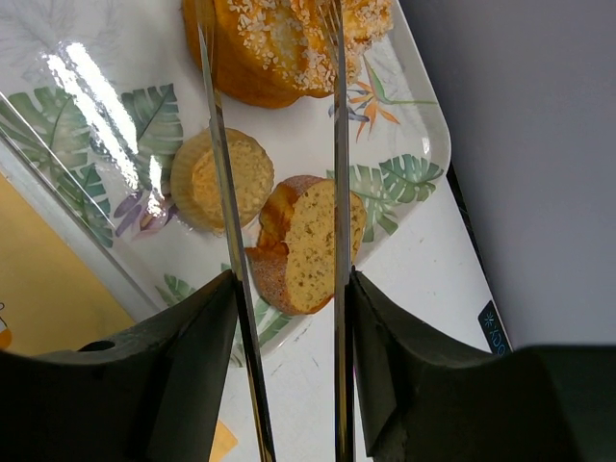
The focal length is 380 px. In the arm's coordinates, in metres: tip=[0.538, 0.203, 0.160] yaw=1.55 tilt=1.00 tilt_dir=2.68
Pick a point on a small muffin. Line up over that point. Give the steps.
Small muffin: at (252, 181)
Spot straight below the gripper: (192, 256)
Gap right in the image ≈ 0.025 m
Gap up in the image ≈ 0.049 m
Image right, in the arm's axes = (cos(yaw), sin(yaw)) = (cos(1.55), sin(1.55)) = (0.021, 1.000)
Image up, in the arm's axes = (-sin(yaw), cos(yaw)) = (-1.000, 0.021)
Move = gap right × image right + gap up × image up = 0.025 × (0.021, 1.000) + 0.049 × (-1.000, 0.021) = (-0.048, 0.026) m
Goal = tip + move = (0.538, 0.203) + (-0.048, 0.026) = (0.490, 0.229) m
Distance to move = √((-0.048)² + 0.026²) = 0.055 m
Lined up before the move (within 0.02 m)? 0.055 ≥ 0.02, so no
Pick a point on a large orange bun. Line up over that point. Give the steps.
Large orange bun: at (280, 43)
Spot straight below the gripper: (192, 256)
Gap right in the image ≈ 0.019 m
Gap up in the image ≈ 0.115 m
Image right, in the arm's axes = (cos(yaw), sin(yaw)) = (cos(1.55), sin(1.55)) = (0.021, 1.000)
Image up, in the arm's axes = (-sin(yaw), cos(yaw)) = (-1.000, 0.021)
Move = gap right × image right + gap up × image up = 0.019 × (0.021, 1.000) + 0.115 × (-1.000, 0.021) = (-0.115, 0.021) m
Goal = tip + move = (0.538, 0.203) + (-0.115, 0.021) = (0.423, 0.224) m
Distance to move = √((-0.115)² + 0.021²) = 0.117 m
Lined up before the move (within 0.02 m)? 0.117 ≥ 0.02, so no
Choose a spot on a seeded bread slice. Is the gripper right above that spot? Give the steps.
Seeded bread slice: at (313, 242)
Spot straight below the gripper: (192, 256)
Gap right in the image ≈ 0.080 m
Gap up in the image ≈ 0.010 m
Image right, in the arm's axes = (cos(yaw), sin(yaw)) = (cos(1.55), sin(1.55)) = (0.021, 1.000)
Image up, in the arm's axes = (-sin(yaw), cos(yaw)) = (-1.000, 0.021)
Move = gap right × image right + gap up × image up = 0.080 × (0.021, 1.000) + 0.010 × (-1.000, 0.021) = (-0.008, 0.080) m
Goal = tip + move = (0.538, 0.203) + (-0.008, 0.080) = (0.530, 0.283) m
Distance to move = √((-0.008)² + 0.080²) = 0.080 m
Lined up (within 0.02 m)? 0.080 ≥ 0.02, so no
